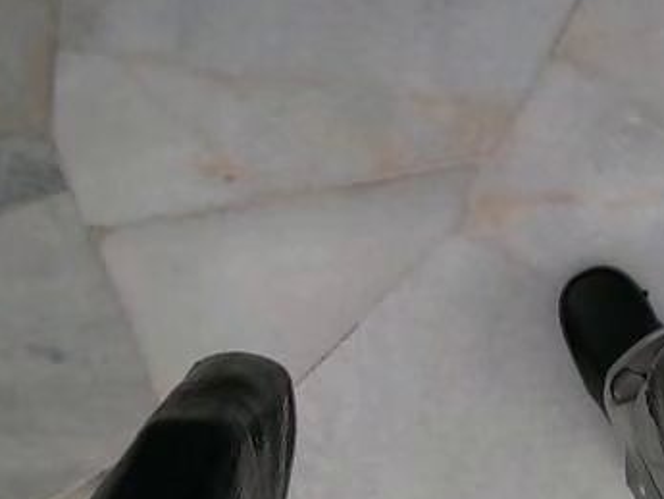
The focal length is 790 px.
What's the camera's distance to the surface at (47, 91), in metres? 0.70 metres.
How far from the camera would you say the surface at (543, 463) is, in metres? 0.61 metres.
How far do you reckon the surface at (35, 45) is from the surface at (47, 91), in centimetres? 4 centimetres.
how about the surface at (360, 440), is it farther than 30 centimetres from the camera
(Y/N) Y.
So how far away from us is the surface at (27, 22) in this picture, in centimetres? 70 centimetres.
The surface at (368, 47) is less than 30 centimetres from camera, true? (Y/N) N.
